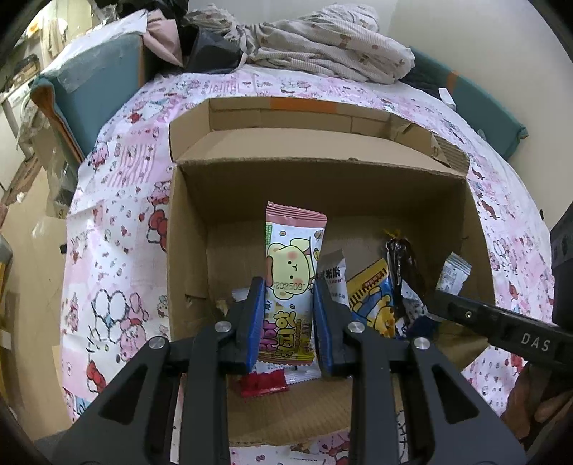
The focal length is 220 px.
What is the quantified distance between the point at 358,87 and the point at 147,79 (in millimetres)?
750

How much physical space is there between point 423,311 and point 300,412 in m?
0.165

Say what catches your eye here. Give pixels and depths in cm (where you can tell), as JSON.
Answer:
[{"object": "teal cushion", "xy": [97, 82]}, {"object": "open cardboard box", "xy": [186, 250], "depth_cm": 14.0}]

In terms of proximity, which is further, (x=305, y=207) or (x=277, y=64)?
(x=277, y=64)

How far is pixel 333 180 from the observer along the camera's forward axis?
17.1 cm

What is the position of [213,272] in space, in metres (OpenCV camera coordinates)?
(-0.073, 0.042, 0.205)

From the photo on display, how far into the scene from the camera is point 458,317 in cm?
11.0

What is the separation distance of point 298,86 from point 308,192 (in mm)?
543

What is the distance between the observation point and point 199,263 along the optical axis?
0.174 meters

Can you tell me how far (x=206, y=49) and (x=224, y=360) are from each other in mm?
823

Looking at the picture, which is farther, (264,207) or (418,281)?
(418,281)

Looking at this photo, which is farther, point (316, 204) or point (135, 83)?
point (135, 83)

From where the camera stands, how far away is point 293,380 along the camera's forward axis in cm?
17.4

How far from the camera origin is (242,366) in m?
0.065

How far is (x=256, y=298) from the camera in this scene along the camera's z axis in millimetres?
98

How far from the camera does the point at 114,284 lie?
0.640 feet

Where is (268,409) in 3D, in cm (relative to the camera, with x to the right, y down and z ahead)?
(-1.5, 13.8, 12.7)

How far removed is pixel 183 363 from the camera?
6.3 centimetres
